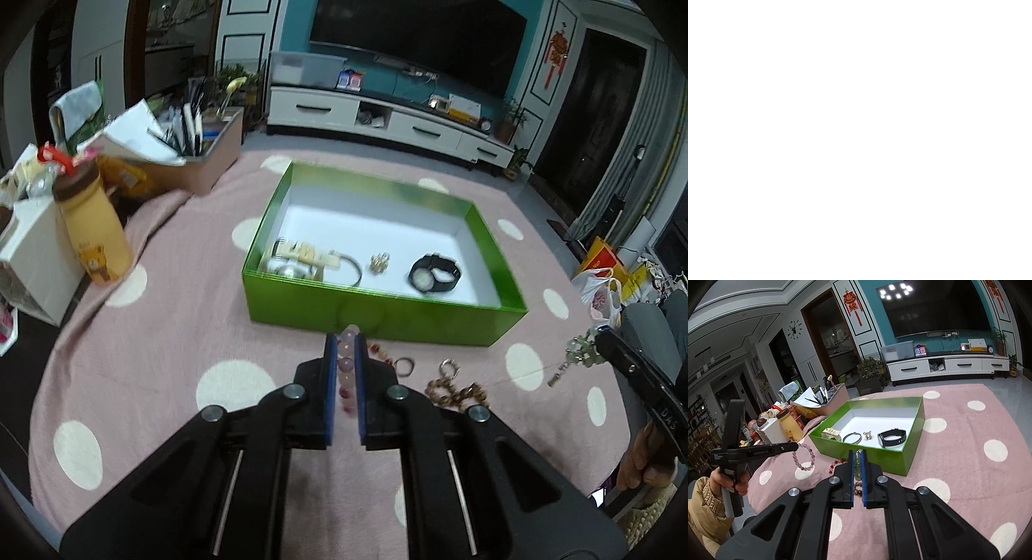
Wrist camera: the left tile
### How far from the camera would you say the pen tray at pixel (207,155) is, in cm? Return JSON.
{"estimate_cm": 32.5}

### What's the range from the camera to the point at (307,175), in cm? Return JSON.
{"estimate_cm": 34.1}

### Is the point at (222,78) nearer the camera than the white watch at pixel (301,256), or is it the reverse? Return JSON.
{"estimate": "white watch at pixel (301,256)"}

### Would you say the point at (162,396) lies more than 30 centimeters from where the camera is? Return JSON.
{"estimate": false}

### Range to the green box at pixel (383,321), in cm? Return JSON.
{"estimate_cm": 23.2}

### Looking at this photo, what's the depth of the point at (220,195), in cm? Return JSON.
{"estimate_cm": 37.1}

